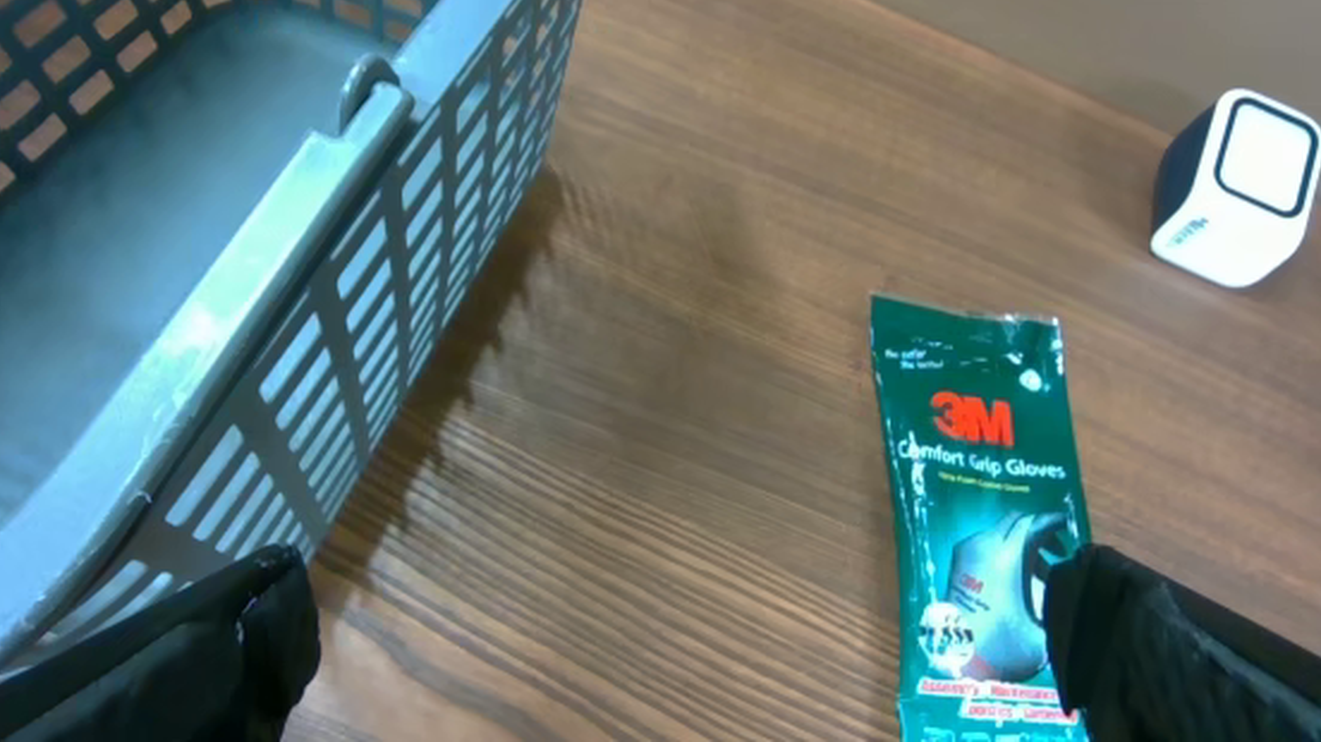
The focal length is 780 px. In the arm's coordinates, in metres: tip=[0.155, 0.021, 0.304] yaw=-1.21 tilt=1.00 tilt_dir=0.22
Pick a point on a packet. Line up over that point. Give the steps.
Packet: at (989, 513)
Where the gripper would land: (542, 715)
Offset right in the image: about 0.246 m
Offset up in the image: about 0.109 m
Image right, in the arm's axes = (cos(yaw), sin(yaw)) = (cos(-1.21), sin(-1.21)) = (0.353, -0.936)
Image up, in the arm's axes = (-sin(yaw), cos(yaw)) = (0.936, 0.353)
Move = offset right * image right + offset up * image up = 0.246 * (0.353, -0.936) + 0.109 * (0.936, 0.353) = (0.189, -0.192) m
Goal = tip + move = (0.155, 0.021) + (0.189, -0.192) = (0.344, -0.171) m
Distance to move = sqrt(0.189^2 + (-0.192)^2) = 0.269 m
Lined up to begin with (within 0.02 m)? 0.269 >= 0.02, so no
